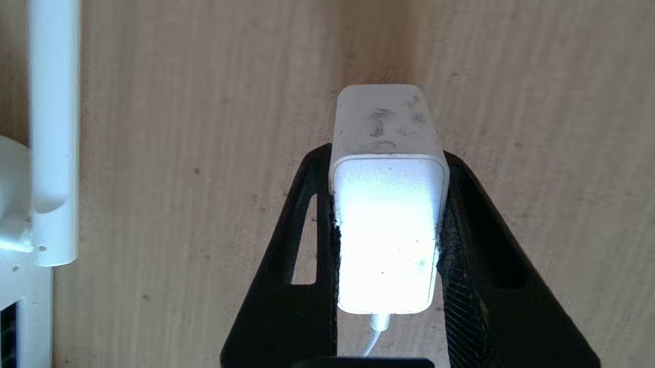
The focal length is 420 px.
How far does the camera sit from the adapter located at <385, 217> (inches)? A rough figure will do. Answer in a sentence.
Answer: From where the picture was taken, the adapter located at <385, 217> is about 4in away.
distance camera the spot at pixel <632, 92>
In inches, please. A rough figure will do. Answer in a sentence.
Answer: The z-distance from the camera to the spot at pixel <632, 92> is 5in.
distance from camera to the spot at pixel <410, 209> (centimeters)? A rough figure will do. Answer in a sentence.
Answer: The z-distance from the camera to the spot at pixel <410, 209> is 10cm.
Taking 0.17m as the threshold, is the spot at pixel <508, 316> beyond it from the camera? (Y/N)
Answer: N
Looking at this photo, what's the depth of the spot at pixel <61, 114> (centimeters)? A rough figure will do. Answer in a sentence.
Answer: The estimated depth of the spot at pixel <61, 114> from the camera is 15cm.
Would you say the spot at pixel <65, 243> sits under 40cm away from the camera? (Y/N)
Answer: Y
